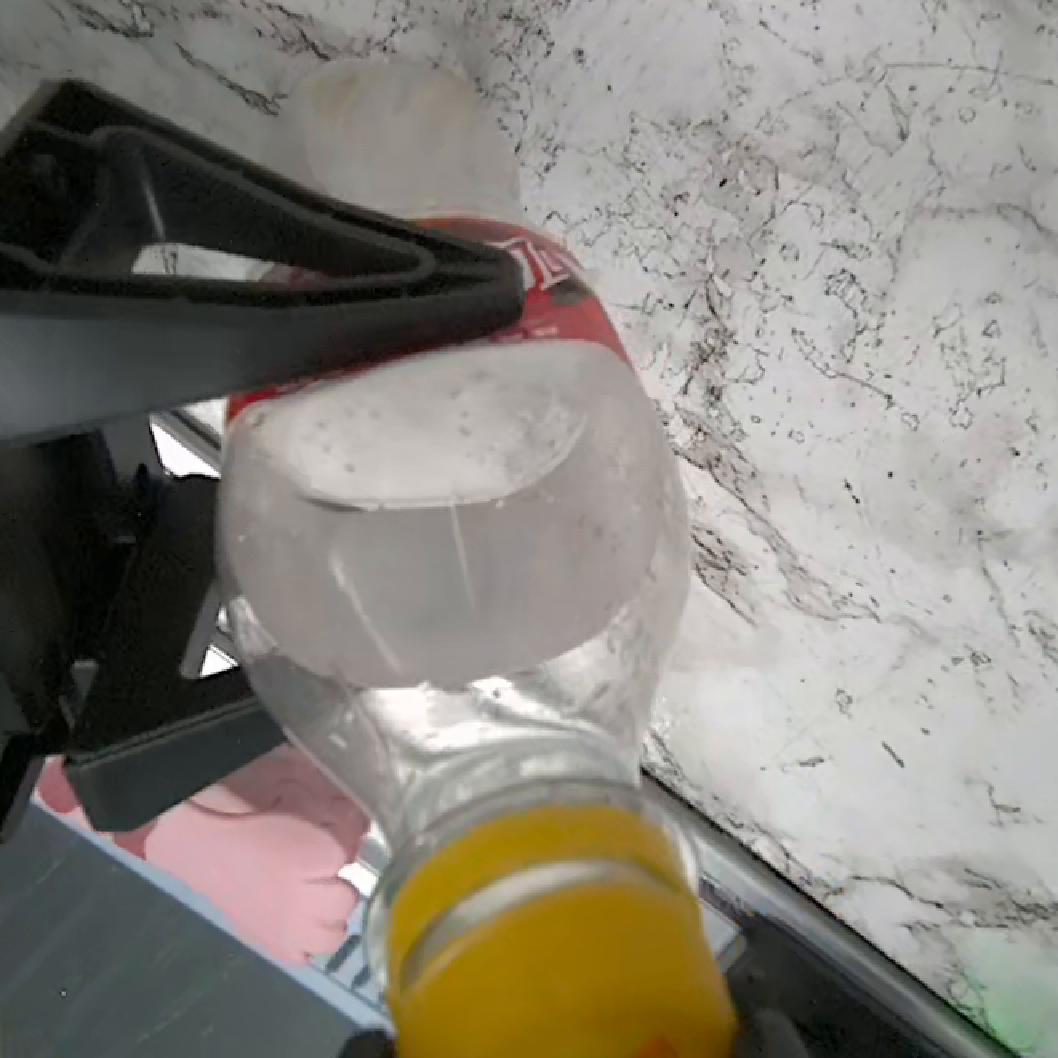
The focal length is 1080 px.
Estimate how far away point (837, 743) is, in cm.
35.8
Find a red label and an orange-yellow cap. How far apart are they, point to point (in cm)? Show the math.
Red label: at (561, 308), depth: about 16.1 cm
Orange-yellow cap: at (561, 1009), depth: about 8.0 cm
Difference in the image plane: about 6.1 cm
Depth difference = 16.1 - 8.0 = 8.1 cm
Total distance = sqrt(difference in the image plane^2 + depth difference^2) = sqrt(6.1^2 + 8.1^2) = 10.1 cm
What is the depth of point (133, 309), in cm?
12.9
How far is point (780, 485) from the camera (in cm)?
33.5
